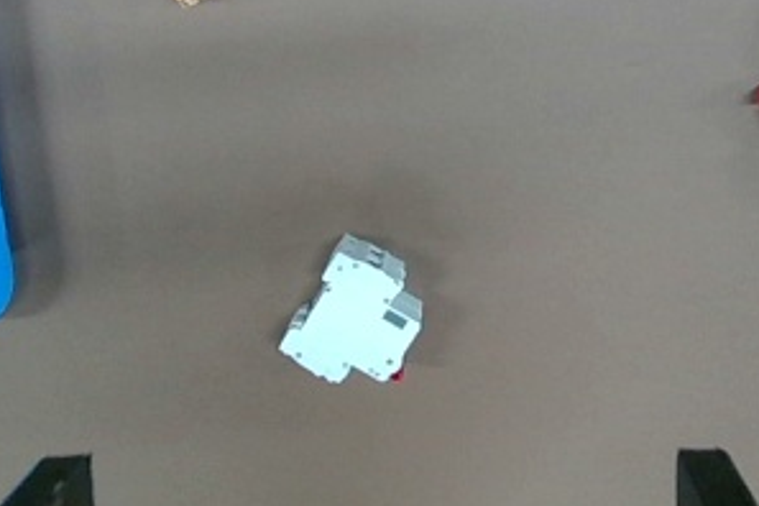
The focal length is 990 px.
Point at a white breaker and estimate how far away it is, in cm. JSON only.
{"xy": [348, 313], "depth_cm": 58.6}
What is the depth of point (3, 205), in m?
0.587
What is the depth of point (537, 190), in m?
0.605
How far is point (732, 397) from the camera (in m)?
0.630
